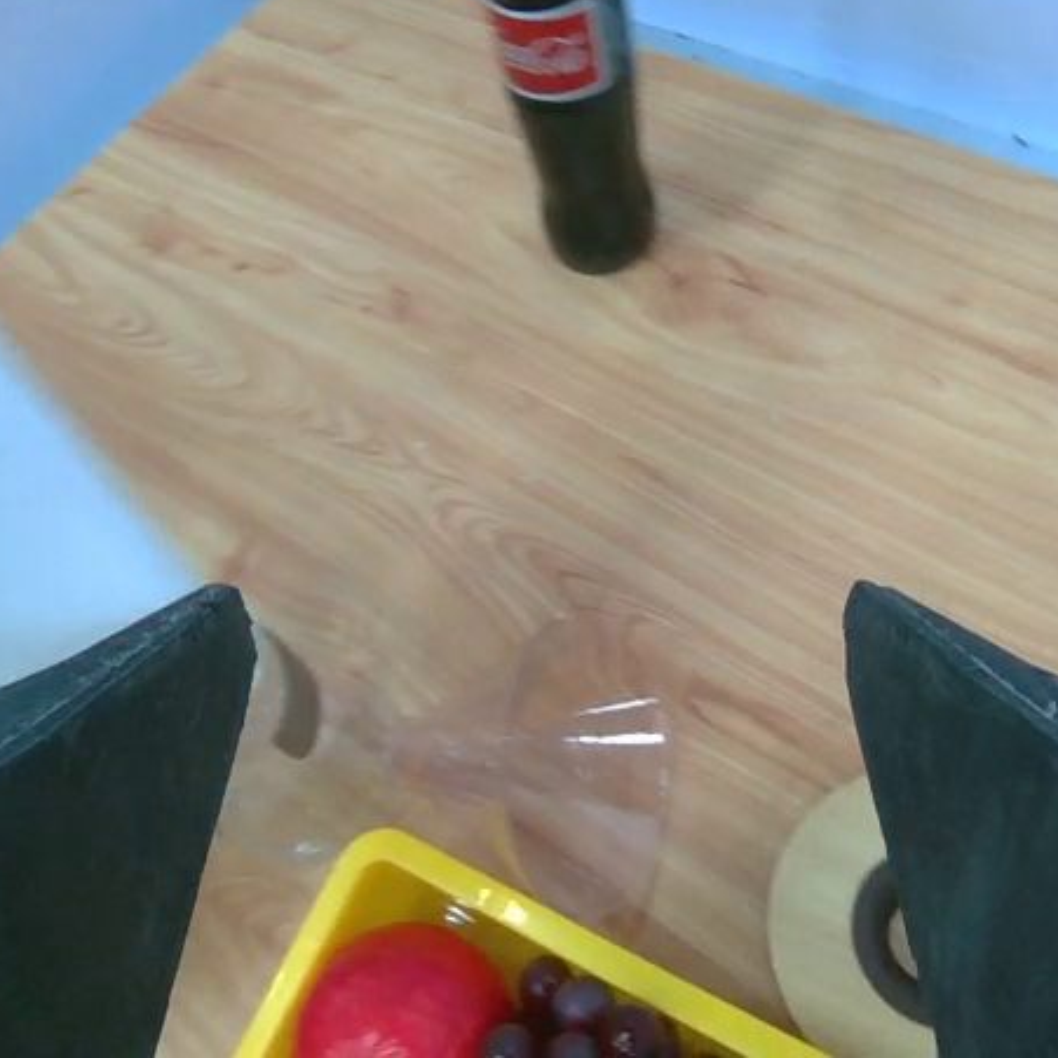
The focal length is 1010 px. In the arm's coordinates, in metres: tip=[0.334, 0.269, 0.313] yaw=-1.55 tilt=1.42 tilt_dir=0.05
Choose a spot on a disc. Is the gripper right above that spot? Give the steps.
Disc: pixel (833, 887)
Going straight down, the gripper lands at: (671, 912)
Offset right in the picture: about 0.062 m
Offset up in the picture: about 0.003 m
Picture right, in the arm's axes = (cos(yaw), sin(yaw)) = (cos(-1.55), sin(-1.55)) = (0.021, -1.000)
Picture up, in the arm's axes = (-sin(yaw), cos(yaw)) = (1.000, 0.021)
Move = offset right * picture right + offset up * picture up = 0.062 * (0.021, -1.000) + 0.003 * (1.000, 0.021) = (0.004, -0.062) m
Target = tip + move = (0.334, 0.269) + (0.004, -0.062) = (0.338, 0.207) m
Length of the move = sqrt(0.004^2 + (-0.062)^2) = 0.062 m
Lined up (within 0.02 m)? 0.062 >= 0.02, so no
